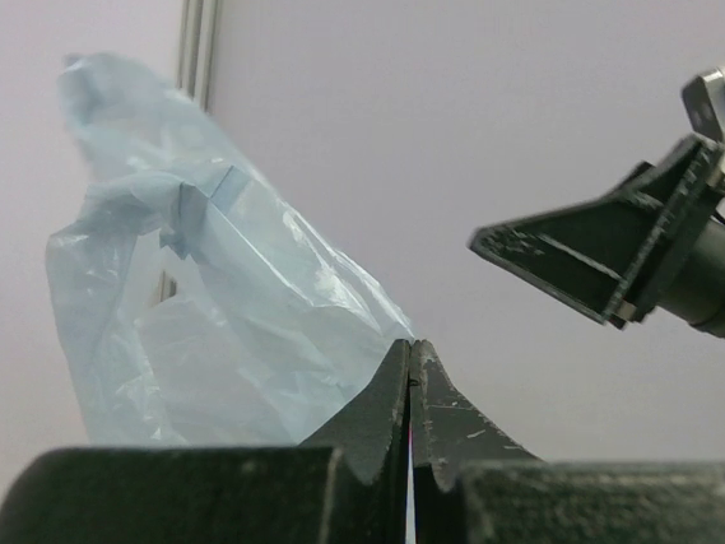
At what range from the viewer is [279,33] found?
2.356 ft

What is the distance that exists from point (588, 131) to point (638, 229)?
1.397 ft

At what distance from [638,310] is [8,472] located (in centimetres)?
60.9

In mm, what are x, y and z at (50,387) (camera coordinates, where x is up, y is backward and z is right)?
(-124, -612, -331)

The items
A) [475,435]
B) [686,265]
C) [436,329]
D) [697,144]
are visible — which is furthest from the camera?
[436,329]

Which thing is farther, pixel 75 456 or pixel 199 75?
pixel 199 75

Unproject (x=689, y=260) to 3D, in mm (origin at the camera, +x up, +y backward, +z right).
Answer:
(6, -274, 172)

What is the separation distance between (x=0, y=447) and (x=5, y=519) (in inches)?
25.39

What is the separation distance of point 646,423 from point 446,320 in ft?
0.952

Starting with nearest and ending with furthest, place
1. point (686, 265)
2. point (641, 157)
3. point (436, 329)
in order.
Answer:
point (686, 265)
point (641, 157)
point (436, 329)

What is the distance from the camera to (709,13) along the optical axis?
59.2cm

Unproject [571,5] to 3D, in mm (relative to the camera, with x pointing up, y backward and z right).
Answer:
(312, -628, 245)

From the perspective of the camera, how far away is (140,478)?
34mm

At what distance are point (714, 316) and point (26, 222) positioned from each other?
57.4cm

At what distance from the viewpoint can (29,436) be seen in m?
0.598

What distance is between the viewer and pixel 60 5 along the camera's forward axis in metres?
0.534

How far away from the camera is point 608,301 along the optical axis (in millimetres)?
272

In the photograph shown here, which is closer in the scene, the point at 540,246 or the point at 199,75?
the point at 540,246

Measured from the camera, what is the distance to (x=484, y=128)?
0.673m

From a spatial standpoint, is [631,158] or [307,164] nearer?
[631,158]

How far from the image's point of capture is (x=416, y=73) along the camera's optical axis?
683 mm

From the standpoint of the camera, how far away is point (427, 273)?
71.7 centimetres

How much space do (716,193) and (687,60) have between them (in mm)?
451
